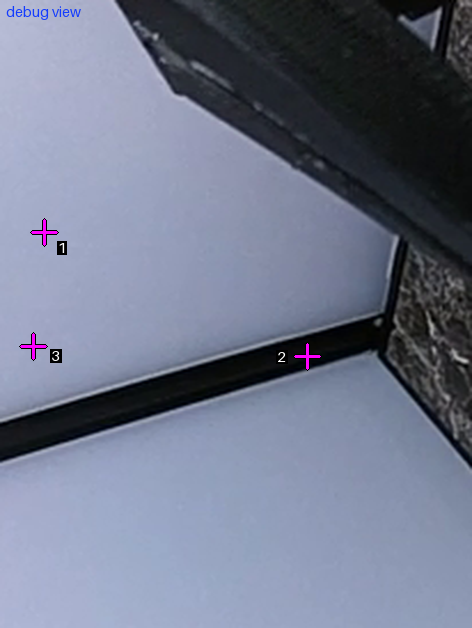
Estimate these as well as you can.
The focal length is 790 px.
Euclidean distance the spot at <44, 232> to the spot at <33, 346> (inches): 5.3
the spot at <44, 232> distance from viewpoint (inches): 27.9
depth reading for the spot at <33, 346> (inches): 30.9
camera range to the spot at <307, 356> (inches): 36.7
